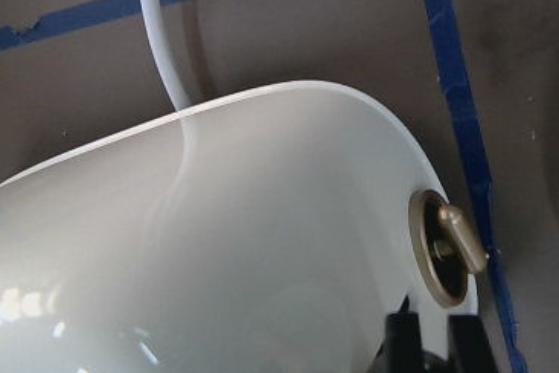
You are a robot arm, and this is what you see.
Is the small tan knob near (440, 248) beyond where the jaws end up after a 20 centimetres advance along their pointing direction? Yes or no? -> no
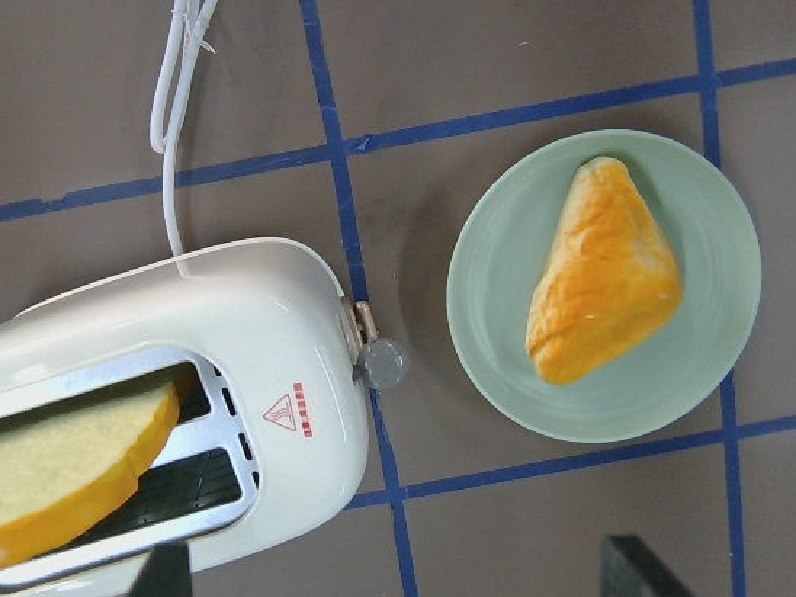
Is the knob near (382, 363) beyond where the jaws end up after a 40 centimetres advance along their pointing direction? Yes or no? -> no
